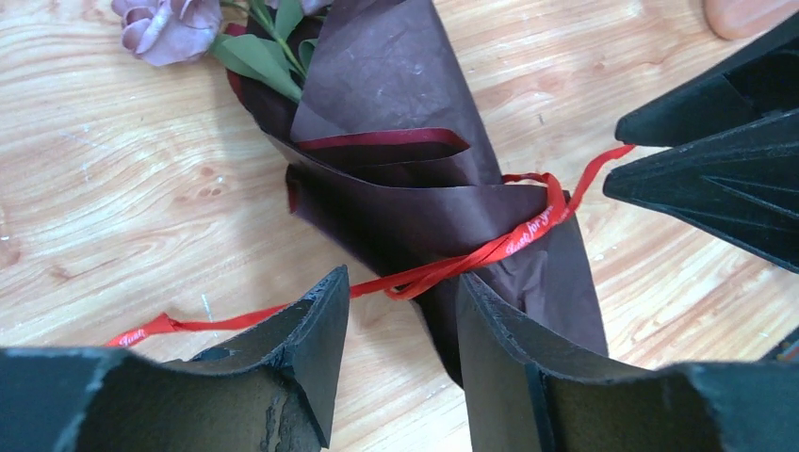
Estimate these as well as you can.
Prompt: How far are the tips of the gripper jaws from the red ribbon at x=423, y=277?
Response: Something like 0.9 centimeters.

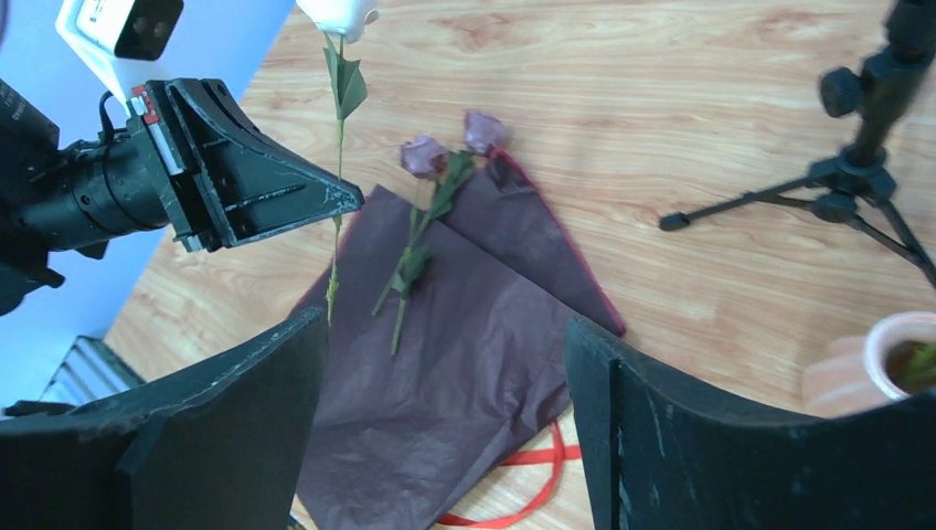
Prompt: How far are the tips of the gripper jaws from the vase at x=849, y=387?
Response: Something like 19.3 centimeters.

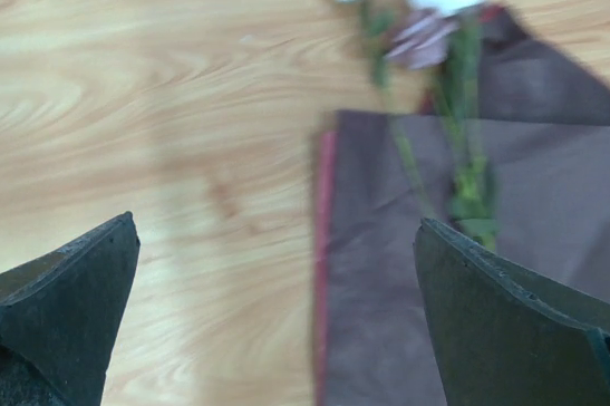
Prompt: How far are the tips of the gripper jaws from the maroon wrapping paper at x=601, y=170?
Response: Something like 30.9 centimeters.

